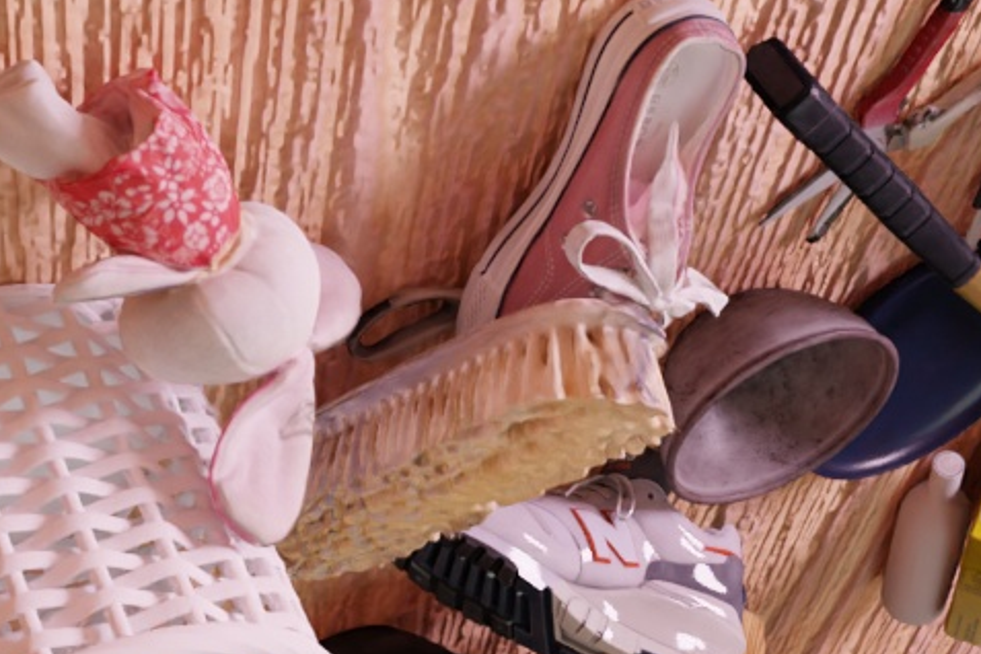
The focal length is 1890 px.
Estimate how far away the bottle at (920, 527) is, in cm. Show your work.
Endpoints: (951, 450), (903, 623)
Actual size ~ 13.1 cm
Size in the image = sqrt((951 - 903)**2 + (623 - 450)**2) = 180 px
Depth = focal length * actual size / size in the image = 1890 * 13.1 / 180 = 137.6 cm
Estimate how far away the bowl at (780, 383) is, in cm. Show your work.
Endpoints: (661, 371), (898, 371)
Actual size ~ 13.1 cm
Size in the image = 898 - 661 = 237 px
Depth = focal length * actual size / size in the image = 1890 * 13.1 / 237 = 104.5 cm
